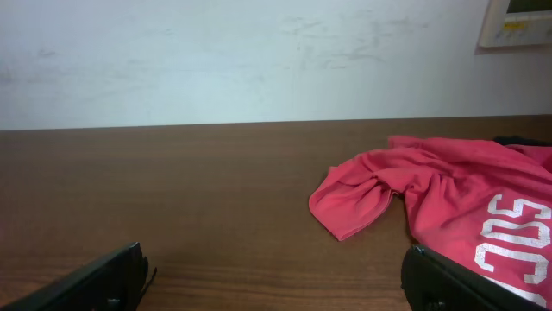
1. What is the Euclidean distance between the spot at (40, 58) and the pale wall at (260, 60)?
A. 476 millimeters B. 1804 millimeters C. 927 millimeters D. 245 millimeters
A. 476 millimeters
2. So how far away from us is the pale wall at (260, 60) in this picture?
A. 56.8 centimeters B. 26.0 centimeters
A. 56.8 centimeters
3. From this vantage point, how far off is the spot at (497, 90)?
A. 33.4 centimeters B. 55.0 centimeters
B. 55.0 centimeters
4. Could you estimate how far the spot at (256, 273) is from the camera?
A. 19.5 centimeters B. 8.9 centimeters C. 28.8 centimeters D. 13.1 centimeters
C. 28.8 centimeters
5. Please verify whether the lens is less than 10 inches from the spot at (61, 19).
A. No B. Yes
A. No
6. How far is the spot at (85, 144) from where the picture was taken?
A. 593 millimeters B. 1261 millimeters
A. 593 millimeters
